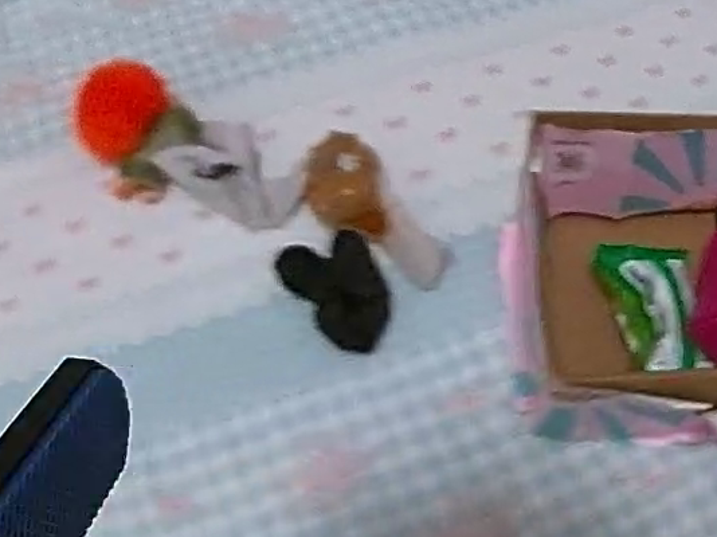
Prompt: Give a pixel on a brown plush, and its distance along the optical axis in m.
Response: (344, 180), 0.534m

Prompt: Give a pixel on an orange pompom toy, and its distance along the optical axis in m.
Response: (122, 106), 0.539m

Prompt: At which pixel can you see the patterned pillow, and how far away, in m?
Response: no patterned pillow in view

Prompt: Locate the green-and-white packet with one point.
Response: (649, 304)

